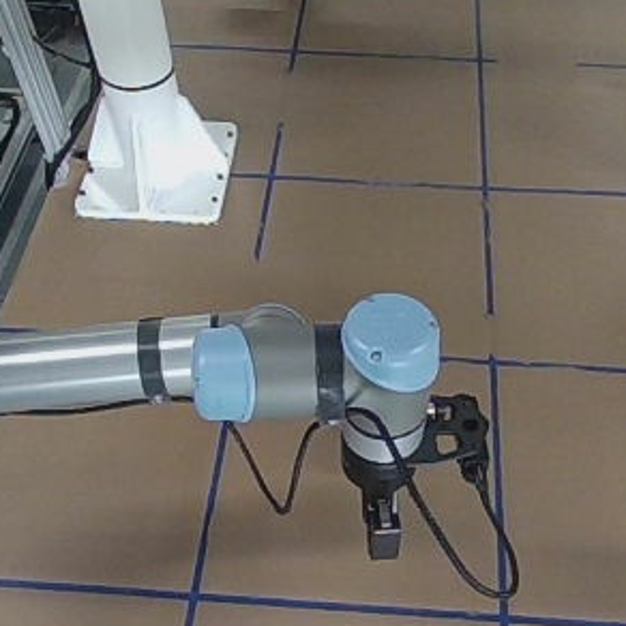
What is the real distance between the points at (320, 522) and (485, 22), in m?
1.266
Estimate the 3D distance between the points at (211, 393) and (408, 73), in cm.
127.8
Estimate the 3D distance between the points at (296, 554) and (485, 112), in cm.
100.5
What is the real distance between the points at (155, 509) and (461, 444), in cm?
53.2
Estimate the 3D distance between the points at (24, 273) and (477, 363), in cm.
77.1
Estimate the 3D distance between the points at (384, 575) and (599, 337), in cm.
53.4
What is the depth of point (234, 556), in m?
1.054
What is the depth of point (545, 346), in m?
1.258
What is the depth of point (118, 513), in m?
1.090
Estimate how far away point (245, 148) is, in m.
1.528
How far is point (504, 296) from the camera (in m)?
1.314
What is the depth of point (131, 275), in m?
1.342
